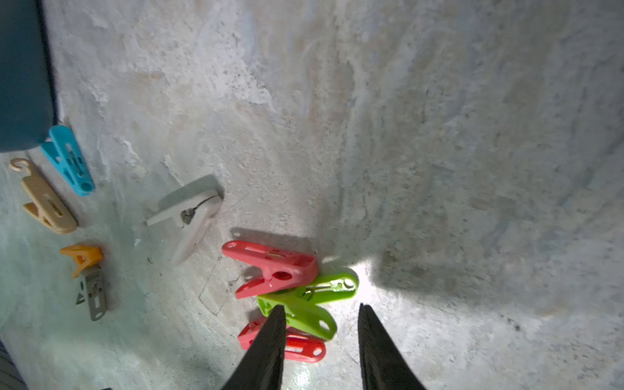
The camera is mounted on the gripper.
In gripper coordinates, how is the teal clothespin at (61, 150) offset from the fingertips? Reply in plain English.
Roughly 19.0 cm to the left, 4.1 cm up and 9.4 cm forward.
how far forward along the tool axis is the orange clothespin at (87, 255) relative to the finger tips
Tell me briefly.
8.4 cm ahead.
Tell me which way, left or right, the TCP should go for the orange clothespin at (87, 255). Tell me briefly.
Left!
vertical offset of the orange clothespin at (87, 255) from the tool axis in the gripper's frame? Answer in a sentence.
The up/down move of the end effector in its own frame that lines it up with the orange clothespin at (87, 255) is 4.3 cm down.
